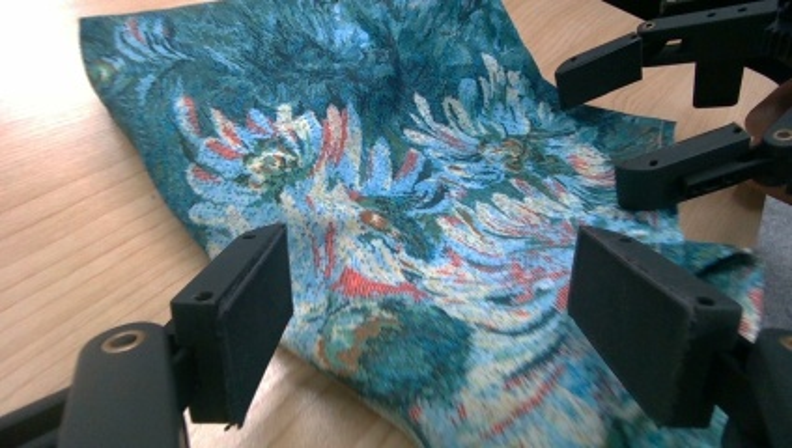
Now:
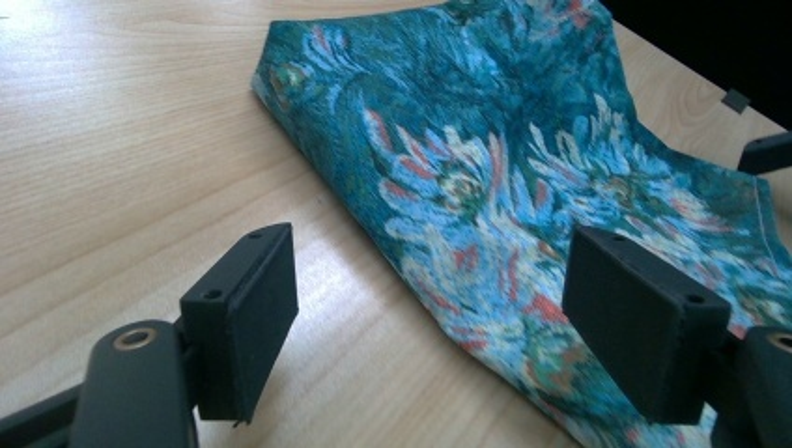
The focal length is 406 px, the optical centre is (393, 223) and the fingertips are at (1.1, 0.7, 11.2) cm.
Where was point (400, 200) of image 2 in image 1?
[204, 184]
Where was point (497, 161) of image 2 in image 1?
[336, 134]
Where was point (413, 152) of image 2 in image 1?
[224, 133]
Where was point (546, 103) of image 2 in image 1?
[430, 70]
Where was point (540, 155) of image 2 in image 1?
[423, 125]
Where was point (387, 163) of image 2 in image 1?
[194, 148]
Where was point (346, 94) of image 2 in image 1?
[161, 83]
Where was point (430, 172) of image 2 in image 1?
[238, 152]
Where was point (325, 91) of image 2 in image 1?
[135, 82]
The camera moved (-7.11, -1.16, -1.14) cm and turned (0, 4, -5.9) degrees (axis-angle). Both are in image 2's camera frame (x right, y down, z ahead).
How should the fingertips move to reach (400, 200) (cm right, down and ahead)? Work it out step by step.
In image 1: (204, 184)
Lens distortion: small
Corrected for the turn = (204, 184) rotated by (0, -4, 5.9) degrees = (174, 161)
Shift in x = 174 - 400 = -226 px
Pixels from centre = 174 - 393 = -219 px
Depth = (focal length * move right - pixels from centre * move ahead) / shift = (406 * (-7.11) - (-219) * (-1.14)) / (-226) = (-2886.66 - 249.66) / (-226) = -3136.32 / (-226) = 13.9 cm
Right of the camera = (x - centre x) * depth / focal length = (400 - 393) * 13.9 / 406 = 0.2 cm
Down from the camera = (y - centre y) * depth / focal length = (200 - 223) * 13.9 / 406 = -0.8 cm
From the fingertips = (right, down, depth) - fingertips = (0.2, -0.8, 13.9) - (1.1, 0.7, 11.2) = (-0.9, -1.5, 2.7) cm
Between the fingers? no
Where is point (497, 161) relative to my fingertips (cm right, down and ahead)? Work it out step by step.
In image 1: (336, 134)
Lens distortion: small
Corrected for the turn = (336, 134) rotated by (0, -4, 5.9) degrees = (316, 126)
Shift in x = 316 - 497 = -181 px
Pixels from centre = 316 - 393 = -77 px
Depth = (focal length * move right - pixels from centre * move ahead) / shift = (406 * (-7.11) - (-77) * (-1.14)) / (-181) = (-2886.66 - 87.78) / (-181) = -2974.44 / (-181) = 16.4 cm
Right of the camera = (x - centre x) * depth / focal length = (497 - 393) * 16.4 / 406 = 4.2 cm
Down from the camera = (y - centre y) * depth / focal length = (161 - 223) * 16.4 / 406 = -2.5 cm
From the fingertips = (right, down, depth) - fingertips = (4.2, -2.5, 16.4) - (1.1, 0.7, 11.2) = (3.1, -3.2, 5.2) cm
Between the fingers? no
